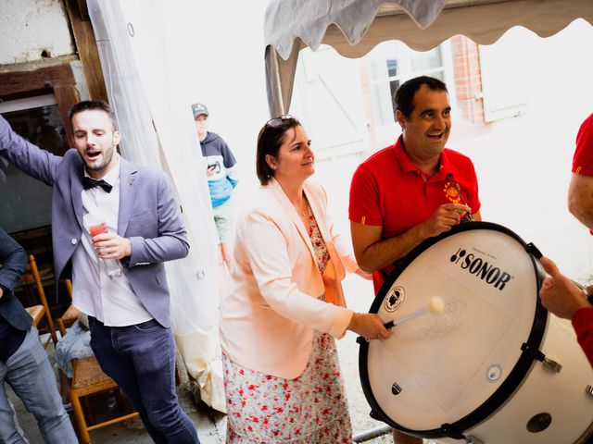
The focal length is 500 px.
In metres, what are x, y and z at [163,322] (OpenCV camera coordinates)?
(-0.59, 0.45, 2.21)

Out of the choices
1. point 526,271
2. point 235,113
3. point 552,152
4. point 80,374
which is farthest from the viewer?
point 552,152

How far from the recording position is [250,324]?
6.34 feet

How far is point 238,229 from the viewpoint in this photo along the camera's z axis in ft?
6.16

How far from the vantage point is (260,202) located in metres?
1.86

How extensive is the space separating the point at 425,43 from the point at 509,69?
3.98 m

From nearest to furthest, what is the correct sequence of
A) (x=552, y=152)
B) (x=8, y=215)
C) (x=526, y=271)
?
1. (x=526, y=271)
2. (x=8, y=215)
3. (x=552, y=152)

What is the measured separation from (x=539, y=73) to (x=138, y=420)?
5750 mm

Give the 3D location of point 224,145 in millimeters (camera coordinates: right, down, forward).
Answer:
(-665, -708, 4613)

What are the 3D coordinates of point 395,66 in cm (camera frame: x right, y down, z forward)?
(116, -183, 584)

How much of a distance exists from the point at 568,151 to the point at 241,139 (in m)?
4.09

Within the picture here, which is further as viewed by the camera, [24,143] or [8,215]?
[8,215]

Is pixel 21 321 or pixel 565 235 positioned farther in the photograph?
pixel 565 235

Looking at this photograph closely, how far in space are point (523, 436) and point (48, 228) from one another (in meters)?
3.93

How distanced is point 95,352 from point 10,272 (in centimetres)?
51

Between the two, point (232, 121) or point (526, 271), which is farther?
point (232, 121)

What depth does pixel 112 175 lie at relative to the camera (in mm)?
2168

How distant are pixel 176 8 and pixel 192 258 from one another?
3014 mm

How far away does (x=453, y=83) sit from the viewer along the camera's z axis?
5.95 m

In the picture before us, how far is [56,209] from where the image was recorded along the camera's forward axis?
212cm

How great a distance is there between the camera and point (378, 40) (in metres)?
2.38

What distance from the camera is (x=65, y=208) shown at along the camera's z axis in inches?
83.5

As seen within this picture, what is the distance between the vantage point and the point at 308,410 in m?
1.96
